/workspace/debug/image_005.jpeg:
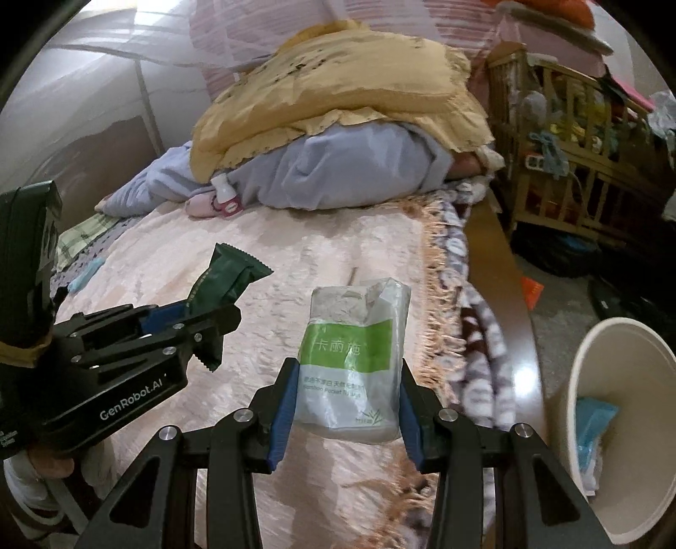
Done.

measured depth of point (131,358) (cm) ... 8.4
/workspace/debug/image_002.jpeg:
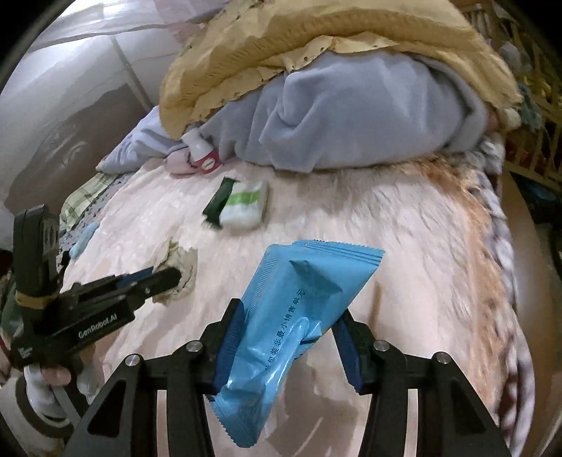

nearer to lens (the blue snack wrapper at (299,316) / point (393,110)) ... blue snack wrapper at (299,316)
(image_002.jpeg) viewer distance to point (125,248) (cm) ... 37.7
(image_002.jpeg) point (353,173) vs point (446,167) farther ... point (353,173)
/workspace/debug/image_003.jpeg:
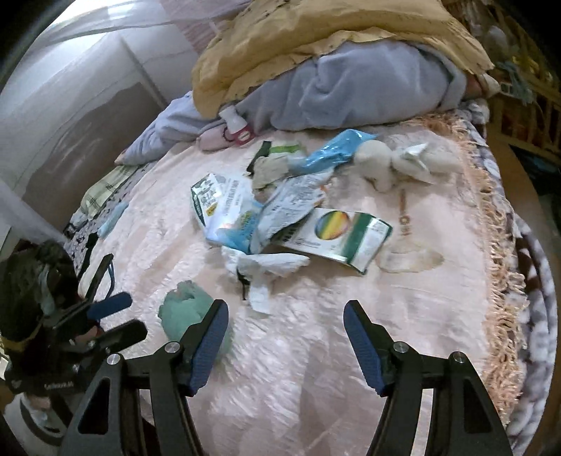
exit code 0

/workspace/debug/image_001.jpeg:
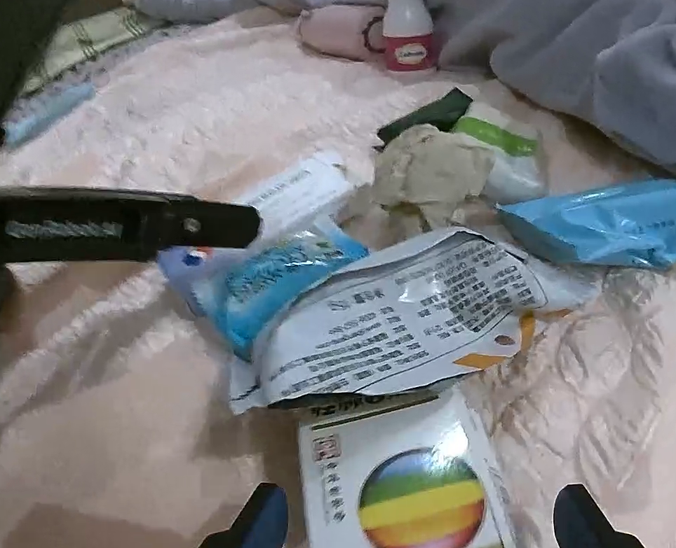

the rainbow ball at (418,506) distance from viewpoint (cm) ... 9.8
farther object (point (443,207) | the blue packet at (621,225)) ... point (443,207)
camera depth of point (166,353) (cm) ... 19.5
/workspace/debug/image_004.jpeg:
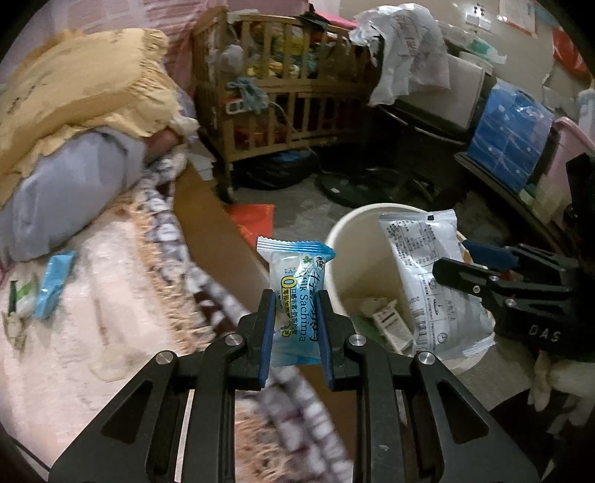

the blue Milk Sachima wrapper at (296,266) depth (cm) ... 12.4
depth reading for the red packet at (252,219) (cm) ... 79.8
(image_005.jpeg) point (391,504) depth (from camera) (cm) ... 12.4
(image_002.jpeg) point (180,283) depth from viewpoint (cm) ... 18.3
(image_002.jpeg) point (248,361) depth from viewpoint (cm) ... 9.7
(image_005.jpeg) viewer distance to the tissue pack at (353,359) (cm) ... 11.1
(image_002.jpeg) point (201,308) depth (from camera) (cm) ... 22.5
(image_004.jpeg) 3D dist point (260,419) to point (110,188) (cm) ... 33.9
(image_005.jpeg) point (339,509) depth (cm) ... 12.8
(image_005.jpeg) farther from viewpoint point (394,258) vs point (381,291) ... point (394,258)
